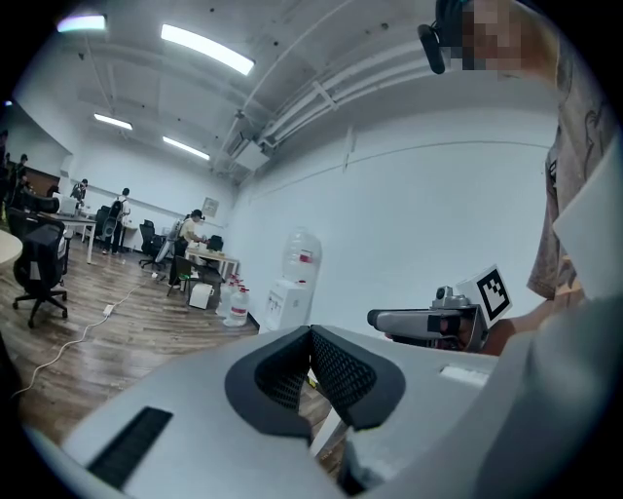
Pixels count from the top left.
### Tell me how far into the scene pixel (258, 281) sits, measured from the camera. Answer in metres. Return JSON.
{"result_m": 2.167}

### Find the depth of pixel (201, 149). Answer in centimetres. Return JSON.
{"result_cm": 296.7}

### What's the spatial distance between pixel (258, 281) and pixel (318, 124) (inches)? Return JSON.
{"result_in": 109.6}

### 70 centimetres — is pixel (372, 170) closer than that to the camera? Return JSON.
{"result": false}

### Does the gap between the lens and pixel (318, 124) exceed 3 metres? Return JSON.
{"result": false}

